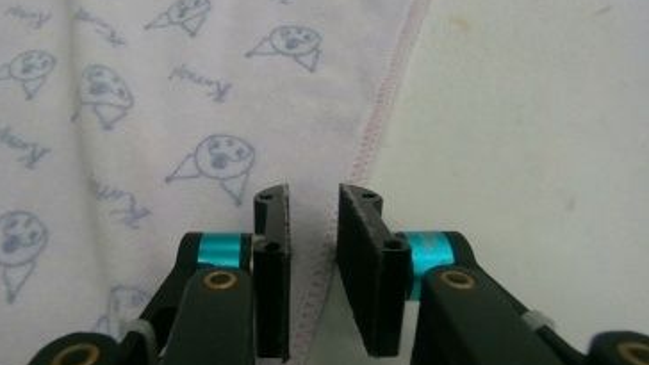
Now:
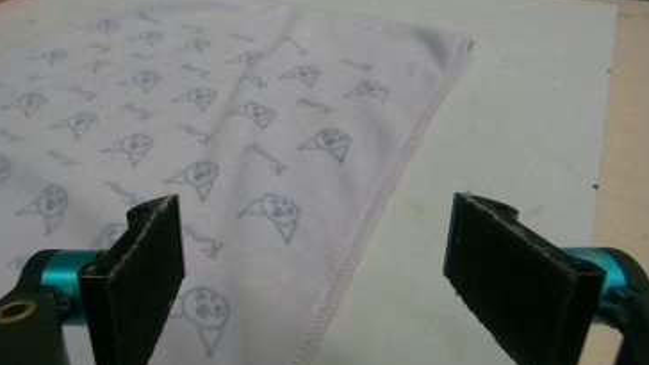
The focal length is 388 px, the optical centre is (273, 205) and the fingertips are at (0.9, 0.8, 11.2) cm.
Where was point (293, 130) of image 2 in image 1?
out of view
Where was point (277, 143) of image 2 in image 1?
out of view
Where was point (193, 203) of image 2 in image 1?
[181, 42]
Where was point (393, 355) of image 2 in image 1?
[460, 179]
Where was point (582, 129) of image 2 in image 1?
out of view
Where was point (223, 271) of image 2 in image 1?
[239, 113]
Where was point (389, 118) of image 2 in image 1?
out of view
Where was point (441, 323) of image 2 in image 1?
[510, 140]
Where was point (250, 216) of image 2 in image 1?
[261, 55]
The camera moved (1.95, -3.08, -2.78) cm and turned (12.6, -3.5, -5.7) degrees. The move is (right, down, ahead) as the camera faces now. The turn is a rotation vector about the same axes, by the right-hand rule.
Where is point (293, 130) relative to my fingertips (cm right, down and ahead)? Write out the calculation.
Same point in image 1: out of view, so can't triangulate
Estimated depth ≈ 23.3 cm
Right of the camera = (x − centre x) × depth ÷ focal length = (293 − 273) × 23.3 ÷ 388 = 1.2 cm
Down from the camera = (y − centre y) × depth ÷ focal length = (130 − 205) × 23.3 ÷ 388 = -4.5 cm
From the fingertips = (right, down, depth) − fingertips = (1.2, -4.5, 23.3) − (0.9, 0.8, 11.2) = (0.3, -5.3, 12.1) cm
Would the fingertips close on that exact spot? no
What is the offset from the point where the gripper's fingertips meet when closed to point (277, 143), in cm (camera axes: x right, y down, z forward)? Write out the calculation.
Same point in image 1: out of view, so can't triangulate
Estimated depth ≈ 22.5 cm
Right of the camera = (x − centre x) × depth ÷ focal length = (277 − 273) × 22.5 ÷ 388 = 0.2 cm
Down from the camera = (y − centre y) × depth ÷ focal length = (143 − 205) × 22.5 ÷ 388 = -3.6 cm
From the fingertips = (right, down, depth) − fingertips = (0.2, -3.6, 22.5) − (0.9, 0.8, 11.2) = (-0.7, -4.4, 11.3) cm
Would the fingertips close on that exact spot? no
